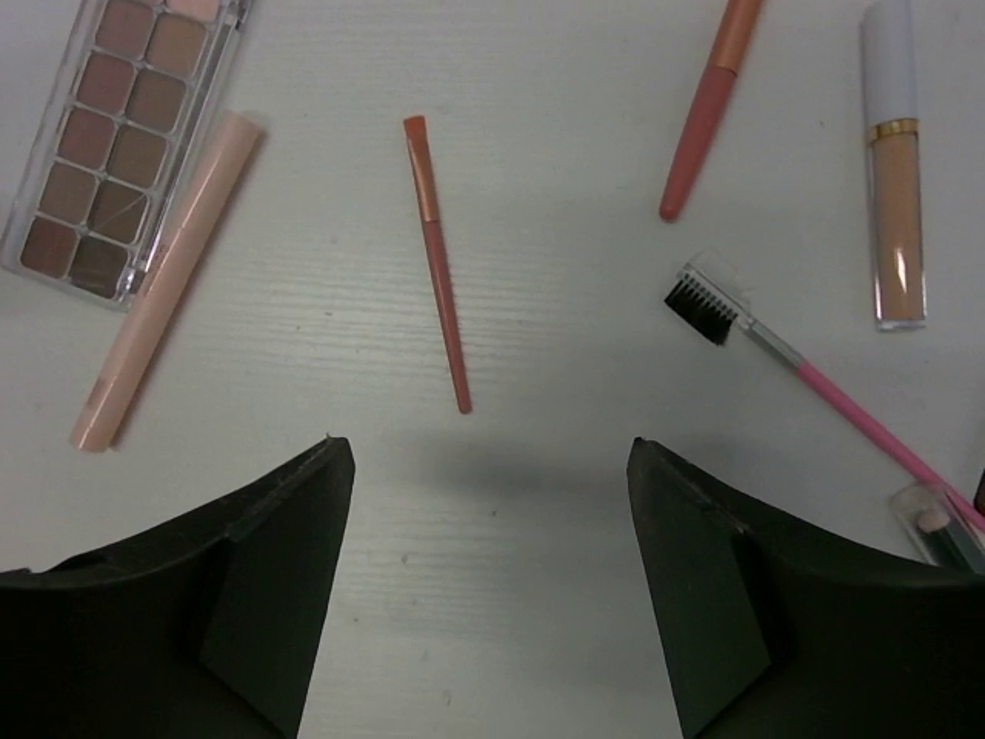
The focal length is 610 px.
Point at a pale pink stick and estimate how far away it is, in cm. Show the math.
Location: (163, 277)
Opposite edges: (85, 450), (247, 117)
Size in pixels = sqrt((247 - 85)^2 + (450 - 117)^2) = 370 px
Real size: about 13.0 cm
Depth = focal length * real size / size in pixels = 610 * 13.0 / 370 = 21.4 cm
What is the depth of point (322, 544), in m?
0.126
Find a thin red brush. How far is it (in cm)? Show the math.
Location: (439, 262)
Opposite edges: (413, 115), (462, 413)
Size in pixels = sqrt((462 - 413)^2 + (413 - 115)^2) = 302 px
Real size: about 10.4 cm
Depth = focal length * real size / size in pixels = 610 * 10.4 / 302 = 21.0 cm
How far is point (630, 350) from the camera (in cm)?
20.5
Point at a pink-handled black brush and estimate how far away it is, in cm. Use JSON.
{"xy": [801, 362], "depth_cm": 19.8}
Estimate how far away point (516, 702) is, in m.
0.210
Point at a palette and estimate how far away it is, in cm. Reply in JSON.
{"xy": [131, 137], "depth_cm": 21.4}
